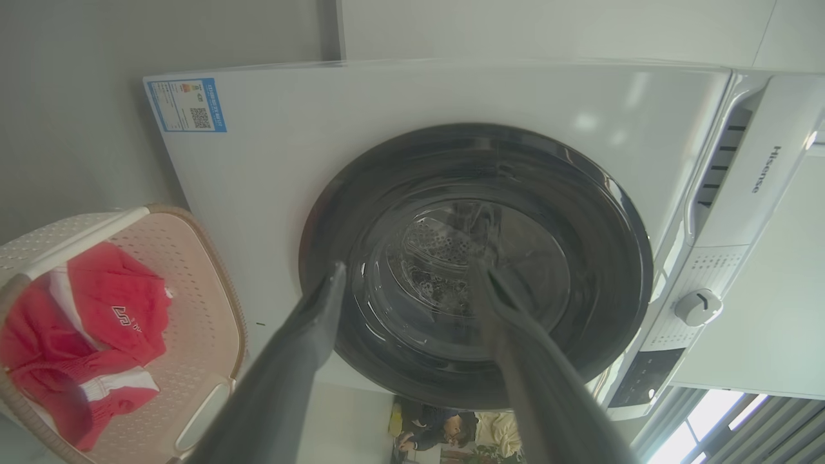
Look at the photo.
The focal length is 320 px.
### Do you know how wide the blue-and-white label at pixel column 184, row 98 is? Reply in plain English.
Around 65 mm, I'd say.

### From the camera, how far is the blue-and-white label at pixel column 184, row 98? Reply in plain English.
Estimated at 409 mm.

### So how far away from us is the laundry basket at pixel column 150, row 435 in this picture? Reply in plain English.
About 394 mm from the camera.

